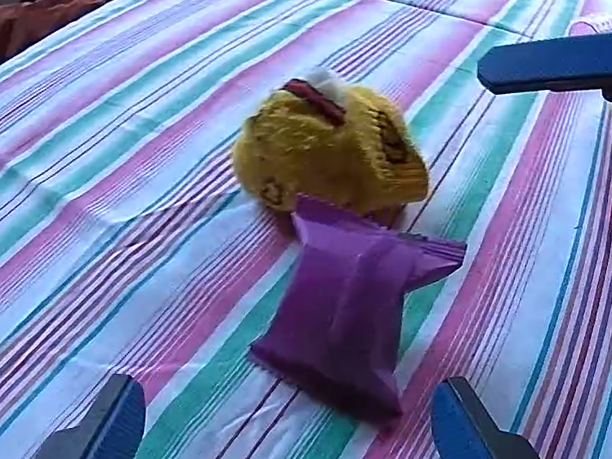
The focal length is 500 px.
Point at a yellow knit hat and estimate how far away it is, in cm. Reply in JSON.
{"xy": [328, 139], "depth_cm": 18.7}
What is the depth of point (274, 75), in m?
0.31
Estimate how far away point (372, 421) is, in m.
0.15
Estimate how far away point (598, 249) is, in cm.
19.2
